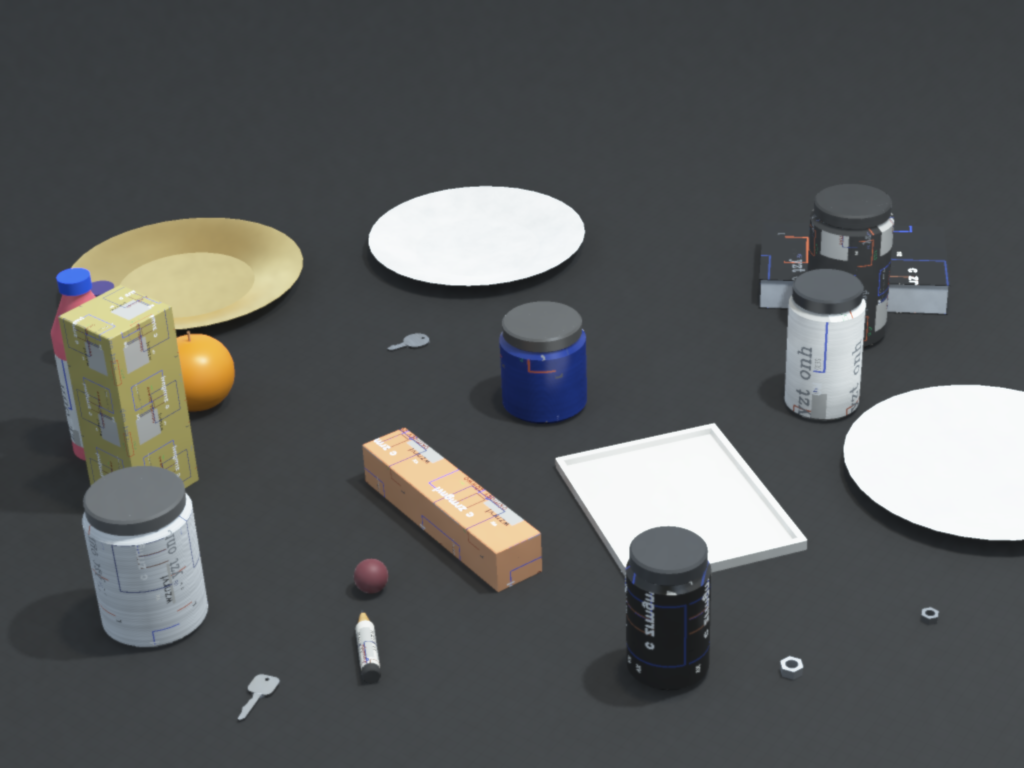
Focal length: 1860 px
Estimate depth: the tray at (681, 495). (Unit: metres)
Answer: approximately 1.67 meters
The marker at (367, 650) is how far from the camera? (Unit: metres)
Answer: approximately 1.49 meters
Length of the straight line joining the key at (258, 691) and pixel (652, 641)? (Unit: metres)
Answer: approximately 0.31 meters
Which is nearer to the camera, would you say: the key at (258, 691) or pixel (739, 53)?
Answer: the key at (258, 691)
